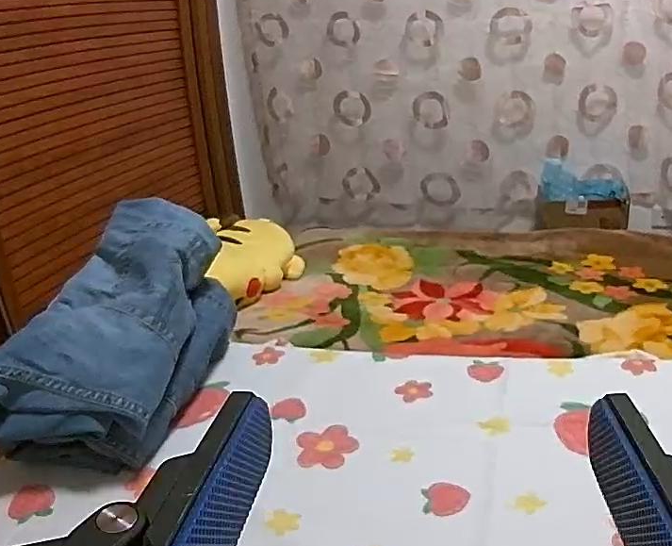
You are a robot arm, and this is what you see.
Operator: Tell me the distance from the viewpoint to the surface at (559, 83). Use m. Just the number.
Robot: 1.96
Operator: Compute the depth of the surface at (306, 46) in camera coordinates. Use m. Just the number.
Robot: 2.23
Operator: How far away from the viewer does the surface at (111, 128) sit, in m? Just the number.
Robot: 1.04
